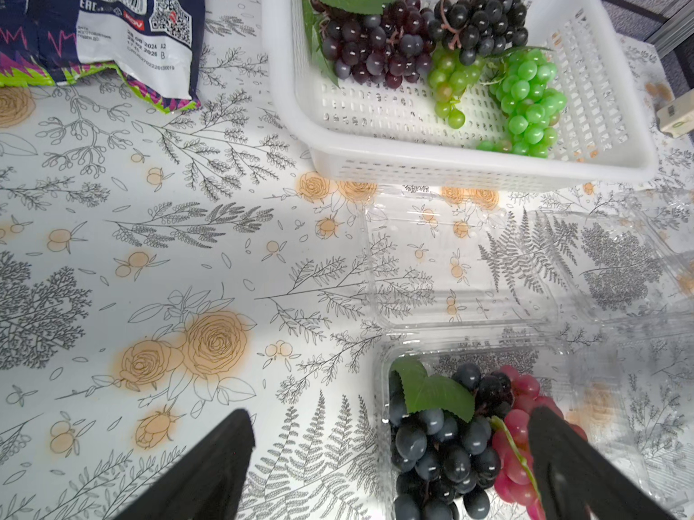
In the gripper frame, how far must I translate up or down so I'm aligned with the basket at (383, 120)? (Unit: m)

up by 0.06

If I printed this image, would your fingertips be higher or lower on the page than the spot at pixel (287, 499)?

higher

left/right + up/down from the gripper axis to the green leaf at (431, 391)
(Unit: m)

right by 0.03, down by 0.08

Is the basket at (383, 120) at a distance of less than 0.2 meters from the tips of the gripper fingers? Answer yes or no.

no

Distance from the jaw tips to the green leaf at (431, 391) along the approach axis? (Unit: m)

0.08

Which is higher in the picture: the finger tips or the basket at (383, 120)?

the basket at (383, 120)

